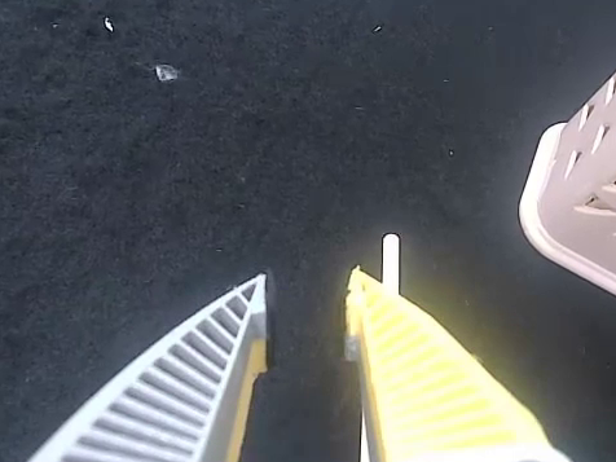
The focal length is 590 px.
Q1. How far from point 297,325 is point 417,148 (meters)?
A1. 0.090 m.

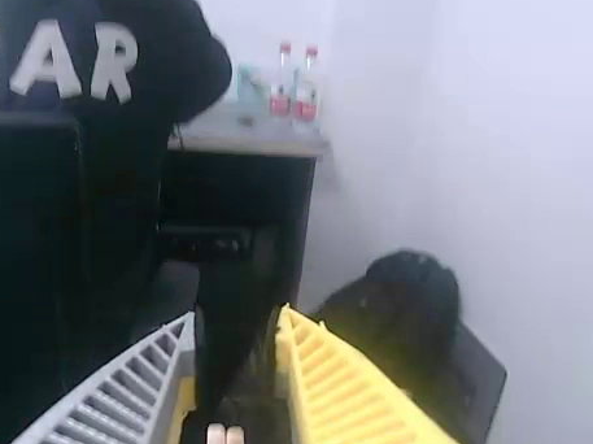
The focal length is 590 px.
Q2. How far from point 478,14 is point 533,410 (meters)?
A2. 0.679 m.

